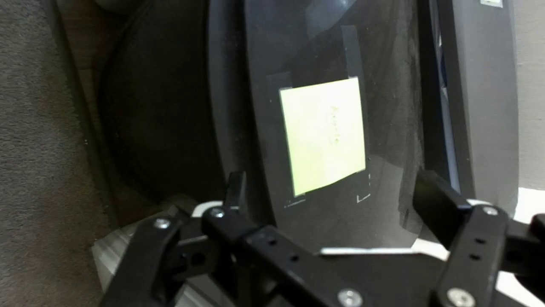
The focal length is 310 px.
deeper object, the lid at column 336, row 224 vs the point at column 471, row 178 ... The point at column 471, row 178
the point at column 358, row 111 vs the point at column 480, row 195 closest ... The point at column 358, row 111
the point at column 358, row 111 to the lid at column 336, row 224 dist ... 92 millimetres
lens-to-point at column 357, row 247 distance ... 276 millimetres
